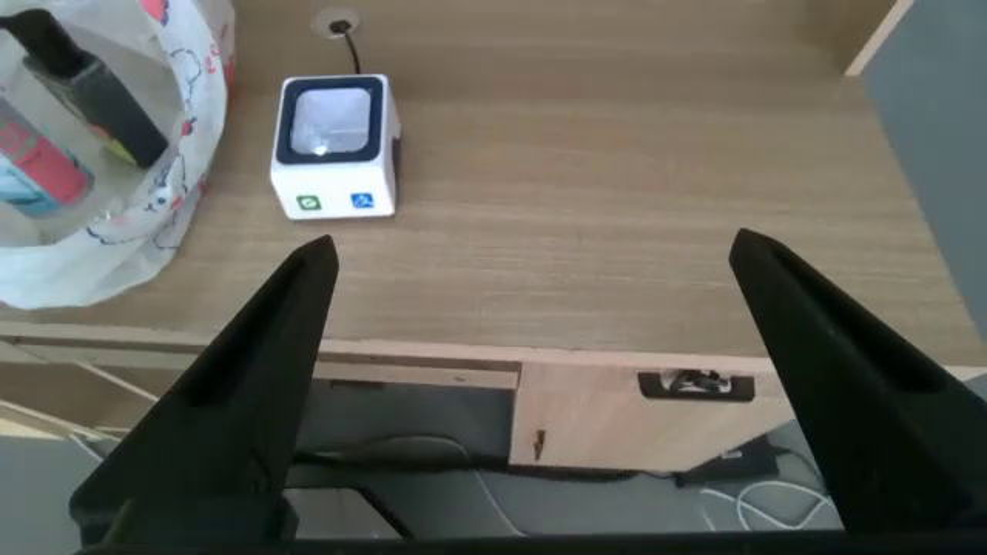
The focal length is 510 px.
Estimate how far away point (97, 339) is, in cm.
39.9
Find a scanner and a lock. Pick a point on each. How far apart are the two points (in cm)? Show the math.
Scanner: at (333, 142), depth ≈ 40.9 cm
Lock: at (696, 384), depth ≈ 46.1 cm
Difference across the image ≈ 37.8 cm
Depth difference = 46.1 - 40.9 = 5.2 cm
Distance = √(difference across the image² + depth difference²) = √(37.8² + 5.2²) = 38.2 cm
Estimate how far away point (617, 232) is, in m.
0.443
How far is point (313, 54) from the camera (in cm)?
55.0
